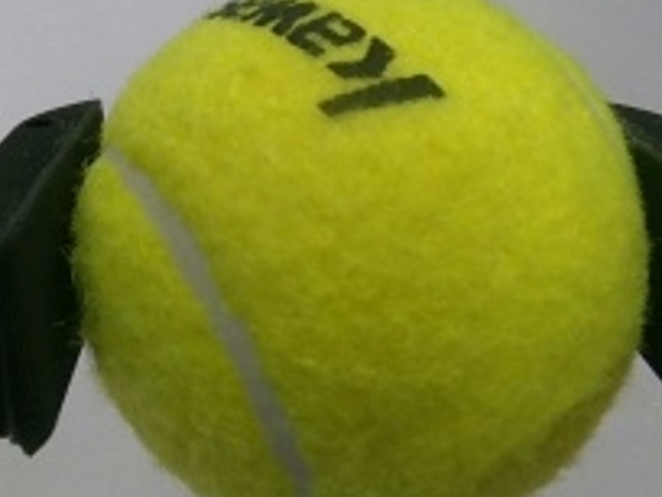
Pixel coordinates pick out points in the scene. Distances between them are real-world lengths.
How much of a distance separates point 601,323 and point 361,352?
27 millimetres

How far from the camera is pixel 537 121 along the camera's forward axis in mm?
75

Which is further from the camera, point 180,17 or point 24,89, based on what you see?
point 180,17

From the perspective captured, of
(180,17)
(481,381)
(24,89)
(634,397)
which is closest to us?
(481,381)

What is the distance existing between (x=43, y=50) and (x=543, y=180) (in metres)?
0.296

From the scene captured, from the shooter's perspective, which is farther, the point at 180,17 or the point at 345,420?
the point at 180,17

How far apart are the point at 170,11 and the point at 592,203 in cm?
29.9

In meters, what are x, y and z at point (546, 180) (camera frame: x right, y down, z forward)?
(0.022, -0.007, 0.073)

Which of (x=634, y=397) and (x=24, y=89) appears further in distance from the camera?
(x=24, y=89)

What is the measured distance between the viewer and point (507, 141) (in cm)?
7.2

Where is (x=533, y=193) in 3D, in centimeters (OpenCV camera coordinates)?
(2.0, -0.6, 7.2)

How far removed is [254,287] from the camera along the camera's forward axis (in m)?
0.070

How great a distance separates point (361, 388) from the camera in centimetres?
6.9

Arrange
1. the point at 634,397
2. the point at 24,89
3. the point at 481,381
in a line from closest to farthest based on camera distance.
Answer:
the point at 481,381 → the point at 634,397 → the point at 24,89

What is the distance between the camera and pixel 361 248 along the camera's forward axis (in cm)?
6.8

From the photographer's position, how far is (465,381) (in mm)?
70

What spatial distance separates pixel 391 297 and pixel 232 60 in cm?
3.2

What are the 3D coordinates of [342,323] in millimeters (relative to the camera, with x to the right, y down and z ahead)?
(1, 7, 68)

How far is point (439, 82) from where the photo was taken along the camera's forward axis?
73 millimetres

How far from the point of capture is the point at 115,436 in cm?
22.0

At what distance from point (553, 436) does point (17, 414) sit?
6.0 cm

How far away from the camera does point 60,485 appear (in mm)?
211

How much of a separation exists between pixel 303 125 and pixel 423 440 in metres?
0.034
